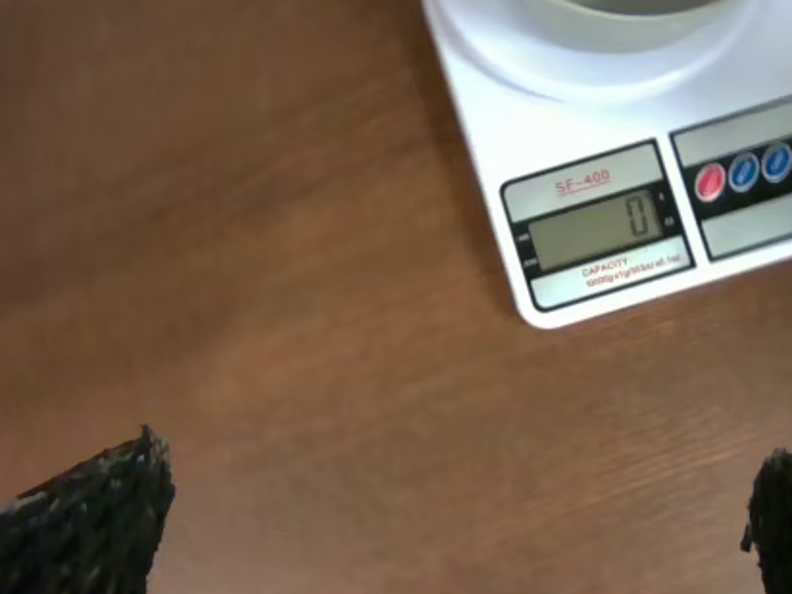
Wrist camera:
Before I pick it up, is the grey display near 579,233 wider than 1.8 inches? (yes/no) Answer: no
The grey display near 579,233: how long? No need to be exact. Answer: ~2 inches
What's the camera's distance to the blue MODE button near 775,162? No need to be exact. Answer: ~10 inches
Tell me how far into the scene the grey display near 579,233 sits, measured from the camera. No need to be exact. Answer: ~10 inches
